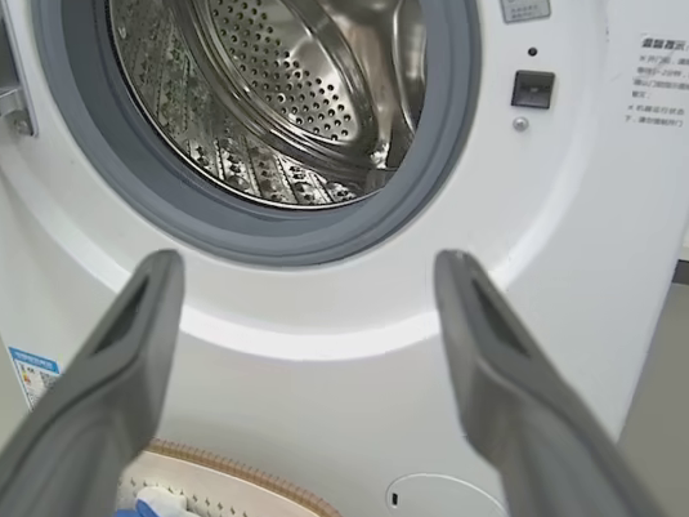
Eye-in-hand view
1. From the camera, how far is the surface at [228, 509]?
About 58.2 centimetres
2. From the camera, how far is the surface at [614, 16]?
About 33.7 centimetres
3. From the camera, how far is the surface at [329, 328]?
About 53.8 centimetres
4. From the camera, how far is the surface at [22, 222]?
About 57.2 centimetres
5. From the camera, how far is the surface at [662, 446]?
About 78.7 centimetres
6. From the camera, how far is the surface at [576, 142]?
About 39.1 centimetres
